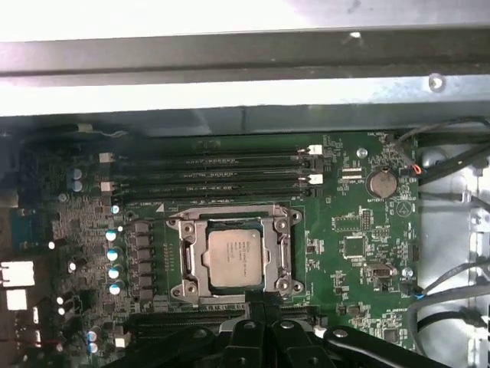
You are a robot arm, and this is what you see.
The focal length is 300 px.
Can you estimate how wide the chip at column 233, row 260 actually is?
4.3cm

Not the pixel distance, the real one: how far is the motherboard at column 155, row 230 from the chip at column 233, row 260?
6.6cm

